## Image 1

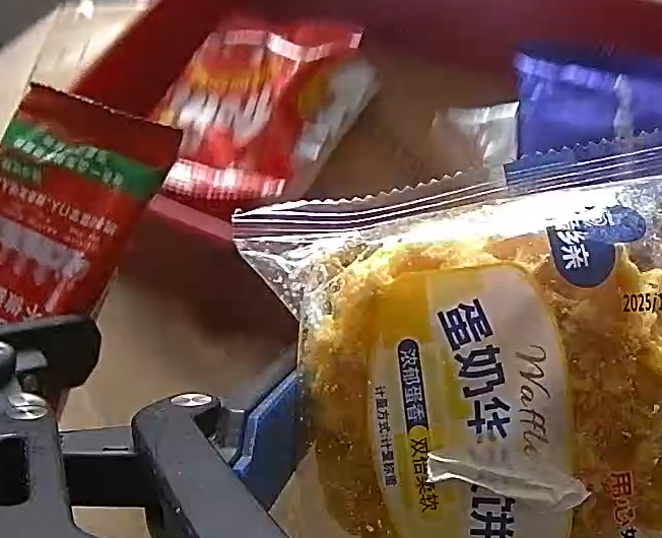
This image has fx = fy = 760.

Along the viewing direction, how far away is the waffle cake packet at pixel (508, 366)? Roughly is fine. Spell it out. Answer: Eleven centimetres.
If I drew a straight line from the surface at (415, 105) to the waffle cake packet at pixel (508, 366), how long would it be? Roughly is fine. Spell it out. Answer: Twenty-six centimetres.
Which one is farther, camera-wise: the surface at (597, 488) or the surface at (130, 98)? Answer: The surface at (130, 98).
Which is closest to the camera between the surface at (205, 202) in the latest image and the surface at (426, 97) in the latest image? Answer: The surface at (205, 202) in the latest image.
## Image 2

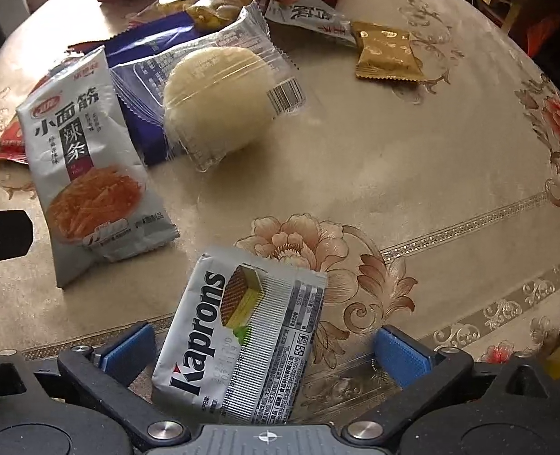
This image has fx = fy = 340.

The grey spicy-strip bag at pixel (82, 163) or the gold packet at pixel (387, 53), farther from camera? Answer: The gold packet.
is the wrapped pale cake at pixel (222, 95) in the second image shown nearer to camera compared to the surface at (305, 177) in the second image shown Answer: Yes.
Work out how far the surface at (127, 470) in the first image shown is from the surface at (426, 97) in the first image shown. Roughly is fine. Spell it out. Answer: Twenty-nine centimetres.
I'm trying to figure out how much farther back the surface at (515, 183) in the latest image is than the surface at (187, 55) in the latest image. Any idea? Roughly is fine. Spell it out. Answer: Three centimetres.
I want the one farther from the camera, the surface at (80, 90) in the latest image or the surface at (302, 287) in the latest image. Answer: The surface at (80, 90) in the latest image.
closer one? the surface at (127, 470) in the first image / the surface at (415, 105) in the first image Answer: The surface at (127, 470) in the first image.
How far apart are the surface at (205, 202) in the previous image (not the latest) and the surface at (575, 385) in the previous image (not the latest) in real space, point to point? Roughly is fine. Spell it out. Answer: Twenty centimetres.
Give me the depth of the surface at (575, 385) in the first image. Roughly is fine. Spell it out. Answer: Eleven centimetres.
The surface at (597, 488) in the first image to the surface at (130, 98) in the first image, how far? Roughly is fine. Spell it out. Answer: Twenty-seven centimetres.
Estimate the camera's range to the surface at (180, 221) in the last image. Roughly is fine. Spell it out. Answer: Sixteen centimetres.
